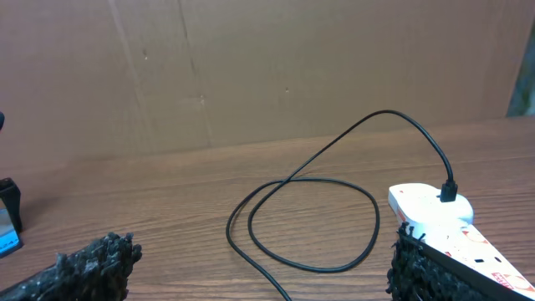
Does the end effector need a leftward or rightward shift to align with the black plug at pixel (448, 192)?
right
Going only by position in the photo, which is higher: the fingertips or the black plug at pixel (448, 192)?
the black plug at pixel (448, 192)
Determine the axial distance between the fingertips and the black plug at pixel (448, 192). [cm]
16.7
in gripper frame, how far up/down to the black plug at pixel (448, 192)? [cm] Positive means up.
-8.7
